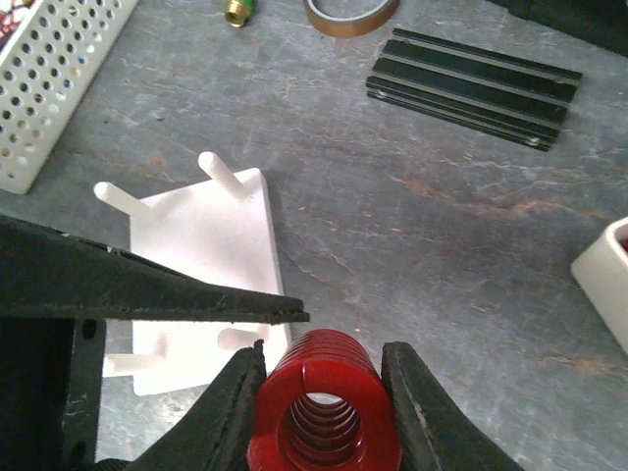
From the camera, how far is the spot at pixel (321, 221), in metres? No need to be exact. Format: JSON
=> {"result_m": 0.31}
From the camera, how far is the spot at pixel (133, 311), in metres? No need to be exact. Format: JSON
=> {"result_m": 0.10}
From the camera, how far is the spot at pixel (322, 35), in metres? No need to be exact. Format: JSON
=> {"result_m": 0.37}
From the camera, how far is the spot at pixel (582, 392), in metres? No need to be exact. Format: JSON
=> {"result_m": 0.24}
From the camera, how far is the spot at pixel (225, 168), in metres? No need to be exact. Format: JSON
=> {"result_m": 0.28}
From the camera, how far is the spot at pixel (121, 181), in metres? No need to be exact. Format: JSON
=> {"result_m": 0.37}
